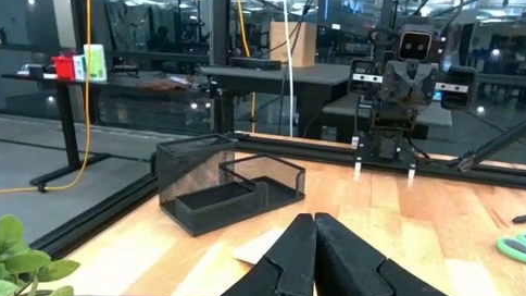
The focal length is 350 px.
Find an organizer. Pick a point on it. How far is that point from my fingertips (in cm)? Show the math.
Where the fingertips would meet: at (310, 230), depth ≈ 11.0 cm
Organizer: at (221, 188), depth ≈ 53.7 cm
Ahead = object depth - fingertip depth = 53.7 - 11.0 = 42.7 cm
Right of the fingertips ≈ -9.7 cm
Down from the fingertips ≈ 1.1 cm
Straight-line distance = √(ahead² + right² + down²) = √(42.7² + (-9.7)² + 1.1²) = 43.8 cm
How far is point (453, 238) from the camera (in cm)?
48.5
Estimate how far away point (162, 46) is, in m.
3.571
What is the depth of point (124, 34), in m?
3.617
